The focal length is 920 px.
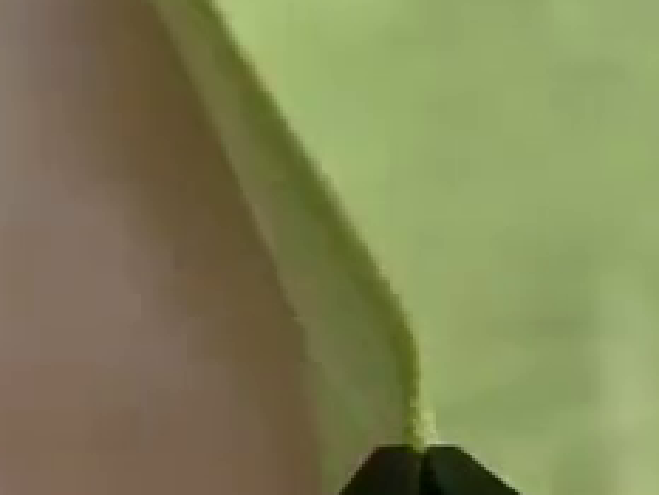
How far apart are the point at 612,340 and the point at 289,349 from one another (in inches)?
2.93

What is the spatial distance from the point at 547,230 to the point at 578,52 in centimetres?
4.4

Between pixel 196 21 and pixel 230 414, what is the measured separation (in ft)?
0.270

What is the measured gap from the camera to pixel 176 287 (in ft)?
0.607

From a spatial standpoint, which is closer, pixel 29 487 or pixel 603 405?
pixel 29 487

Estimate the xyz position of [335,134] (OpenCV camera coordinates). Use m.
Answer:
(0.001, -0.024, 0.200)

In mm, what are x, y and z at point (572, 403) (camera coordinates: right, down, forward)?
(54, 35, 201)

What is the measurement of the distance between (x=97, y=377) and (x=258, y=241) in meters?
0.043

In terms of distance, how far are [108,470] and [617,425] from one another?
11.1 centimetres

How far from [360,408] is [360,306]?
21mm

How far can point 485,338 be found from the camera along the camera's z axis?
0.653 feet

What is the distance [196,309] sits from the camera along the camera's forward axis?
0.607 feet

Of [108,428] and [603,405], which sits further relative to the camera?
[603,405]

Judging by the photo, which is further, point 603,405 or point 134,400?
point 603,405

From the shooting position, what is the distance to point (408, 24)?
210 millimetres

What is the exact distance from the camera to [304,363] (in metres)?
0.188

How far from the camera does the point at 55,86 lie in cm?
18.7

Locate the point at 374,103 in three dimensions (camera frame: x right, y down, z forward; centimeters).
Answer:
(1.0, -3.1, 20.4)

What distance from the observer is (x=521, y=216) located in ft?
0.681

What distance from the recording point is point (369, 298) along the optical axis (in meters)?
0.193

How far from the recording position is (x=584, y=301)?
0.680 ft
